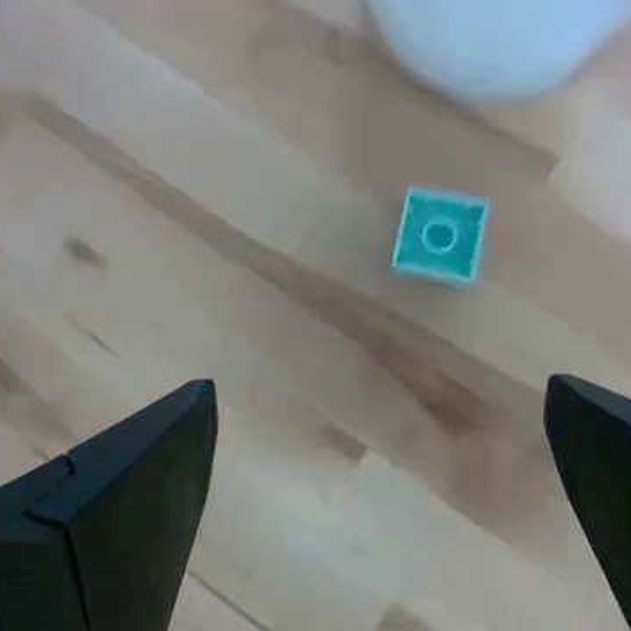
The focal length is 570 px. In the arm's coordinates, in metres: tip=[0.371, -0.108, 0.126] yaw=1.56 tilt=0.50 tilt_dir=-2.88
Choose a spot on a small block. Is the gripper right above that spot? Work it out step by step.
Small block: at (444, 235)
Spot straight below the gripper: (411, 396)
Gap right in the picture ≈ 0.013 m
Gap up in the picture ≈ 0.062 m
Picture right, in the arm's axes = (cos(yaw), sin(yaw)) = (cos(1.56), sin(1.56)) = (0.011, 1.000)
Picture up, in the arm's axes = (-sin(yaw), cos(yaw)) = (-1.000, 0.011)
Move = gap right · picture right + gap up · picture up = 0.013 · (0.011, 1.000) + 0.062 · (-1.000, 0.011) = (-0.062, 0.014) m
Target = tip + move = (0.371, -0.108) + (-0.062, 0.014) = (0.309, -0.094) m
Length of the move = √((-0.062)² + 0.014²) = 0.064 m
Lined up (within 0.02 m)? 0.064 ≥ 0.02, so no
